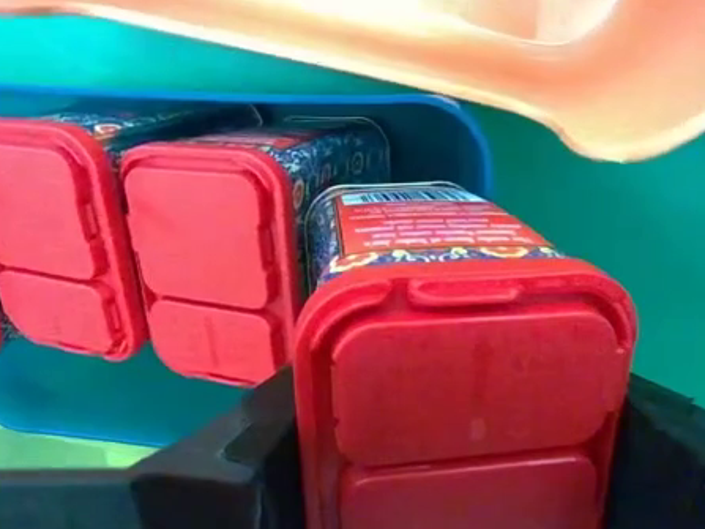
What's the depth of the blue tray at <439, 122> in this frame?
Answer:
18.1 cm.
If I'm looking through this camera, how far away is the pink-lidded spice tin at <464, 329>?
Answer:
6.4 cm.
Need depth of point <357, 171> from the camera.
Answer:
16.2 cm.
depth from camera for point <546, 351>
Answer:
6.6 cm.
how far away is point <399, 450> from the camera in this shot
Answer:
6.9 cm.
In this picture, how far from the camera is point <410, 330>?
Answer:
6.4 cm.
Tell me how far into the scene point <683, 182> sits, measured from the camera.
Answer:
17.5 cm.
For my depth test, please say which of point <496, 49> and point <76, 149> is the farther object.
Answer:
Point <496, 49>.
